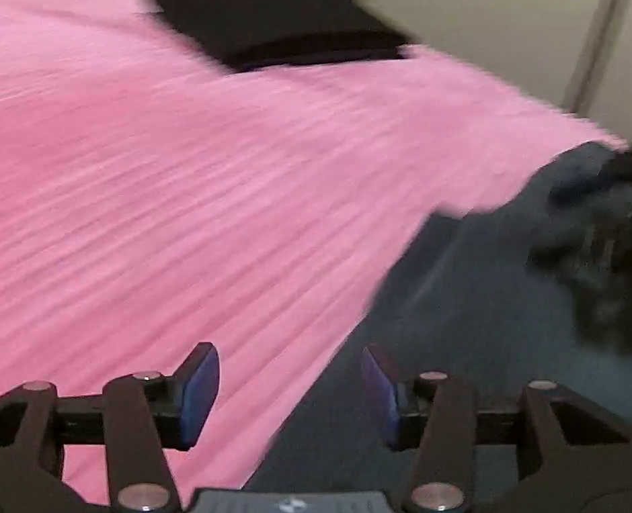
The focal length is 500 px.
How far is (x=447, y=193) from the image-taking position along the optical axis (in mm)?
399

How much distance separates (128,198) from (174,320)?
11.4 cm

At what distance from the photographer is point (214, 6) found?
0.613 metres

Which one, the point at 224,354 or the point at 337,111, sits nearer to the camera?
the point at 224,354

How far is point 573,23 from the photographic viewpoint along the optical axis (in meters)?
1.189

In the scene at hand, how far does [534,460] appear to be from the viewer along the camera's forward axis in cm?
7.2

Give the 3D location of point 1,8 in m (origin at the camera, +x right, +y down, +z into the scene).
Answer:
(-0.513, -0.402, 0.621)

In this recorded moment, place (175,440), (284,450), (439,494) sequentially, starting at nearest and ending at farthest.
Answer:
(439,494)
(175,440)
(284,450)

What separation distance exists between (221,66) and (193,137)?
17.6cm

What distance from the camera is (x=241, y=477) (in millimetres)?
196

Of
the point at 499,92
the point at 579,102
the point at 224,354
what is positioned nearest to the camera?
the point at 224,354

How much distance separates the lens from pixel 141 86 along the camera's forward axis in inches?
18.03

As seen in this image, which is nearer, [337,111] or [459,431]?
[459,431]

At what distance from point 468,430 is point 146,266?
23.6cm

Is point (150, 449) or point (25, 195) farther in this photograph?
point (25, 195)

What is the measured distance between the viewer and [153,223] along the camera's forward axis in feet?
1.012

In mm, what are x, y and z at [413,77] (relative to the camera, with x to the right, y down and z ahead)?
(128, -232, 611)

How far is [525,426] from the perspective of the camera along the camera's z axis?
0.277 feet

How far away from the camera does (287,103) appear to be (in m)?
0.477

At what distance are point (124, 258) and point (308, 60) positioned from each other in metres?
0.402

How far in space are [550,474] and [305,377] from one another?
0.186 metres

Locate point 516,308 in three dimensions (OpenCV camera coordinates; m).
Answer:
(0.118, 0.031, 0.276)

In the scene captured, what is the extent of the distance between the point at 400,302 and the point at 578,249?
0.138 meters
